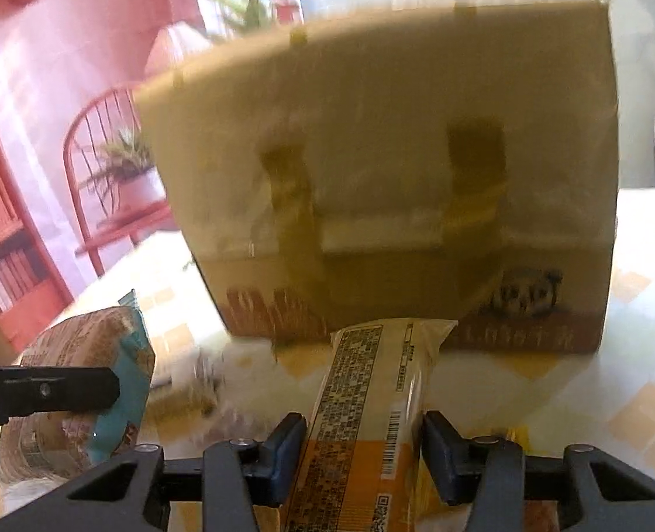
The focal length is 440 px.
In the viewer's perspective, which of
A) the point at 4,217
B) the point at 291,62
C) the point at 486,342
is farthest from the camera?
the point at 4,217

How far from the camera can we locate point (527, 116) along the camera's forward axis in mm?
185

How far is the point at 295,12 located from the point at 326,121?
134.5 centimetres

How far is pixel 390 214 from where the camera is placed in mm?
243

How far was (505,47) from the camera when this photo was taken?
171 millimetres

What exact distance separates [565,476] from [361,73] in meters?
0.20

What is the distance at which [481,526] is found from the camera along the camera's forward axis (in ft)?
0.18

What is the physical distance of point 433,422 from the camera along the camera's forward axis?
0.12 m

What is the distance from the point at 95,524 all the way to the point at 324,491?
66 millimetres

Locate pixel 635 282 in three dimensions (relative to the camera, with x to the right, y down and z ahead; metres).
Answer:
(0.248, 0.007, 0.290)

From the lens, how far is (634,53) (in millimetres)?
1171

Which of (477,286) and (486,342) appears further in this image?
(486,342)

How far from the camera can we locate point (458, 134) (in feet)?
0.67

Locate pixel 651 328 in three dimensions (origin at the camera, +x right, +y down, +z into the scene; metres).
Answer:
(0.225, 0.038, 0.241)

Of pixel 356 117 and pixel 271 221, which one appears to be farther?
pixel 271 221

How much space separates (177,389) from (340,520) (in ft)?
0.76

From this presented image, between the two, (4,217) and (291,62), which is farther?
(4,217)

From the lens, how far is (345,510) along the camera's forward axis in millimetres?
99

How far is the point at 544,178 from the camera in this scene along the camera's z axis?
19.8 centimetres

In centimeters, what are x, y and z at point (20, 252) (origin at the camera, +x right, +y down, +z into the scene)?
(-74.9, -5.6, 87.2)

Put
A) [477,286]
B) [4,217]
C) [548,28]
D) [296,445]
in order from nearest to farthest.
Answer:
1. [296,445]
2. [548,28]
3. [477,286]
4. [4,217]

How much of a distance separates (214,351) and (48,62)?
96.1cm

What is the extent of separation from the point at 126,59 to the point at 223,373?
101.4cm
